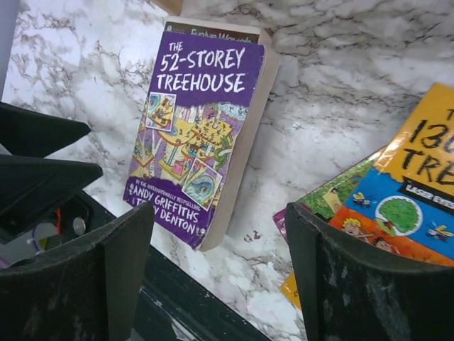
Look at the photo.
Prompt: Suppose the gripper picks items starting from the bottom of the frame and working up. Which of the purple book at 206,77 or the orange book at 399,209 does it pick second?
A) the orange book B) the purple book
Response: B)

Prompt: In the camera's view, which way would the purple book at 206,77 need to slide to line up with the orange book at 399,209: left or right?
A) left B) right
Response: B)

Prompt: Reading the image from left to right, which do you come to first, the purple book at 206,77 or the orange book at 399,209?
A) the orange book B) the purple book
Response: B)

